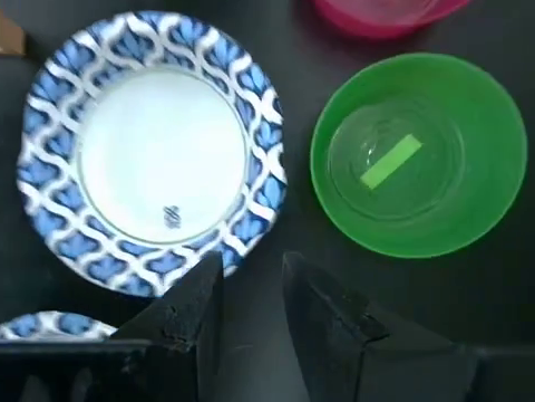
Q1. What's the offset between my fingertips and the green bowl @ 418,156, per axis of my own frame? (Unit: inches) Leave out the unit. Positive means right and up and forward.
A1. (4.9, 0.1, 5.8)

